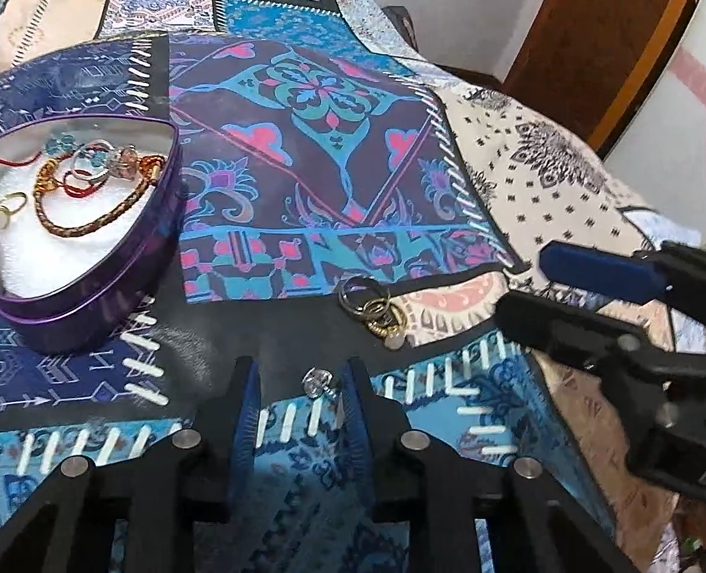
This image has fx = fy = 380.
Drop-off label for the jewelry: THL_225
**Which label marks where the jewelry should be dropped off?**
THL_225

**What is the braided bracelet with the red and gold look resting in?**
An open purple tin

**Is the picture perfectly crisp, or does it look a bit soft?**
It looks a bit soft, with fine details slightly smeared.

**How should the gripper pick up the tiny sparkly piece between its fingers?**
Gently, with a light, precise pinch

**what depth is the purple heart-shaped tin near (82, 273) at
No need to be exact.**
about 92 mm

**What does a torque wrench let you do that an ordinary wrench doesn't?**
It lets you tighten a bolt to a specific torque.

